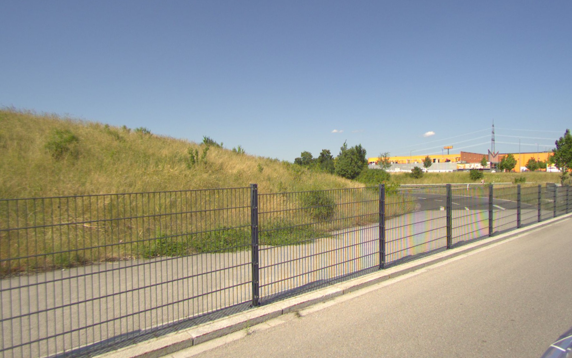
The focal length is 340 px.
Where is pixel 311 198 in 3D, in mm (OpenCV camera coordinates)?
(1183, 883, 15708)

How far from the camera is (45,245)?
7096 mm

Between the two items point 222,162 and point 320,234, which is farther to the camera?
point 222,162

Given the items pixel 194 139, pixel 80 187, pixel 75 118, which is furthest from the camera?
pixel 194 139

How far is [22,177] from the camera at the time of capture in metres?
10.6

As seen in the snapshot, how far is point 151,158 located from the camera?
16409 mm

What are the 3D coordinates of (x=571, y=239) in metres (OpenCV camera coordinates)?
(7.27, 1.47, 8.53)

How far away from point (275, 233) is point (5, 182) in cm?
815

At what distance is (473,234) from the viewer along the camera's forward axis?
9.33m

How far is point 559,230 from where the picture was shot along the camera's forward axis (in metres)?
10.2

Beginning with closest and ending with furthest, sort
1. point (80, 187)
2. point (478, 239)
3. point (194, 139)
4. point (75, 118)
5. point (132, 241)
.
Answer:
point (478, 239), point (132, 241), point (80, 187), point (75, 118), point (194, 139)

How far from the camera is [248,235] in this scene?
9737 millimetres

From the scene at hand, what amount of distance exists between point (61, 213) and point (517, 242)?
12.3 meters

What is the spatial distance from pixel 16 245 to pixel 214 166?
12.1m

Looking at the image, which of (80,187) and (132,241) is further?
(80,187)

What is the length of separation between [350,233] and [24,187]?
10566mm

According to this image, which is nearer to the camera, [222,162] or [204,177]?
[204,177]

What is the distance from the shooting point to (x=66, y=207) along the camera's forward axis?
403 inches

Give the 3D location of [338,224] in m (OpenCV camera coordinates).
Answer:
(2.03, 1.67, 12.99)

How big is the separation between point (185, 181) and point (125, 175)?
2349 millimetres

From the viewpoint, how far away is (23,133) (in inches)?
613

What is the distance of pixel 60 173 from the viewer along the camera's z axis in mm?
12211

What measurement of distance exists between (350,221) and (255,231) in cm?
511
